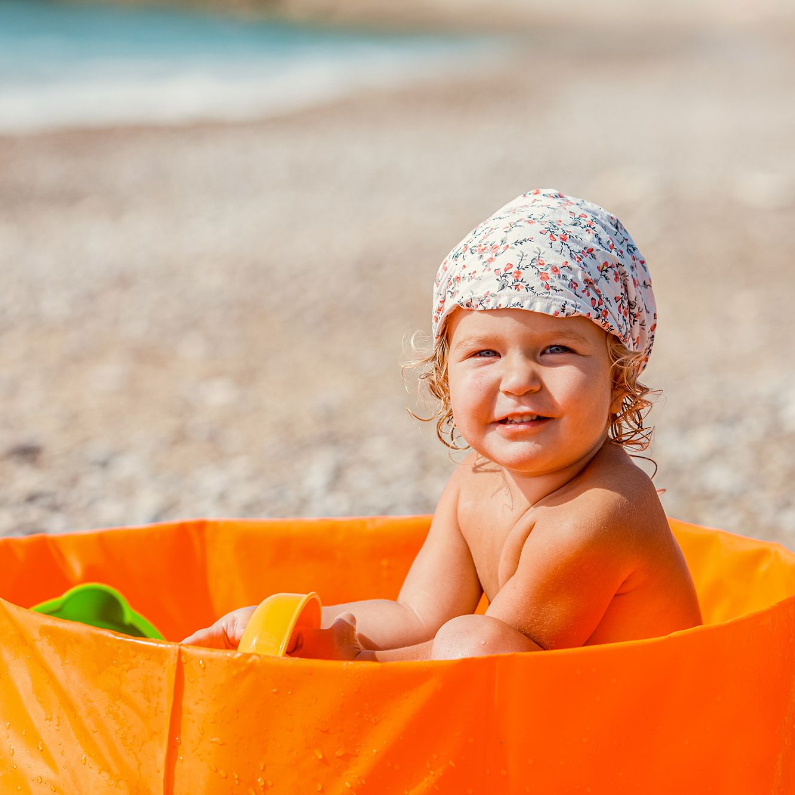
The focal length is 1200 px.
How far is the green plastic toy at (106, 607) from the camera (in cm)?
266.2
